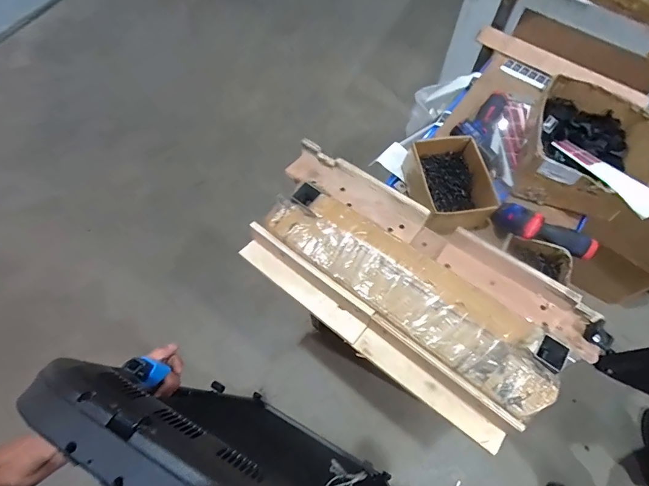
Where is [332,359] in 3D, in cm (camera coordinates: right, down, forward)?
(3.4, 45.9, 145.8)

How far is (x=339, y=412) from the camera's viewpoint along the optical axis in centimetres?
125.0

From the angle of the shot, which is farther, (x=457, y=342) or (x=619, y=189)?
(x=619, y=189)

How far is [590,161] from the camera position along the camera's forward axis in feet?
2.680

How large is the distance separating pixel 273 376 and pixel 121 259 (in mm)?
790

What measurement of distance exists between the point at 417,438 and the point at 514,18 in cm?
134.0

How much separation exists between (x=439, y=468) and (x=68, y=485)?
116.7cm

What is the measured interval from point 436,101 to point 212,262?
108.5 centimetres

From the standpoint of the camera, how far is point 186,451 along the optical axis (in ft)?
1.028

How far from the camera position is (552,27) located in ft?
3.449

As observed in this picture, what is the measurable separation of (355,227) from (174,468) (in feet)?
1.287

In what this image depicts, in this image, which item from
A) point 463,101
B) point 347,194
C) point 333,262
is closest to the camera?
point 333,262

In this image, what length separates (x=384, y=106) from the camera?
1.896m

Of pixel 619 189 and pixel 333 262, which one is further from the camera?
pixel 619 189

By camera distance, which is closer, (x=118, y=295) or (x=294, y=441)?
(x=294, y=441)

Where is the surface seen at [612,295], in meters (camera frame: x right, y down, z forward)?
(1.017, 0.184, 1.264)

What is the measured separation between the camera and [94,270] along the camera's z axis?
1.490 meters

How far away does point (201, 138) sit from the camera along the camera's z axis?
5.783ft

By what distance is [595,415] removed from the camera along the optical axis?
1.220 metres

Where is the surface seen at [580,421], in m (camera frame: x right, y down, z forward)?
(0.881, 0.614, 1.237)

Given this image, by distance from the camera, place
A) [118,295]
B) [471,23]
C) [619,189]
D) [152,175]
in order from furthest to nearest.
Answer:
[152,175] > [118,295] > [471,23] > [619,189]

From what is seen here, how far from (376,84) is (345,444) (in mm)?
1604

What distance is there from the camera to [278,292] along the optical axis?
1490 mm
